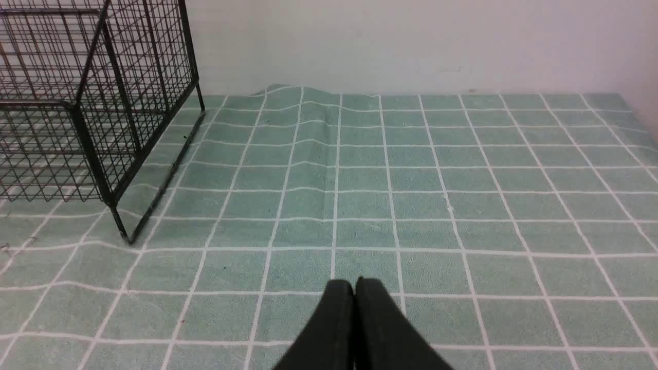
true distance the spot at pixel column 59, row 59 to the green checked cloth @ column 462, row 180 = 19.5 in
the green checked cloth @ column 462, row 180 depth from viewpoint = 18.2 in
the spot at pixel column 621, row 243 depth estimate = 15.3 in
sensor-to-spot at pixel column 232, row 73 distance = 23.9 in
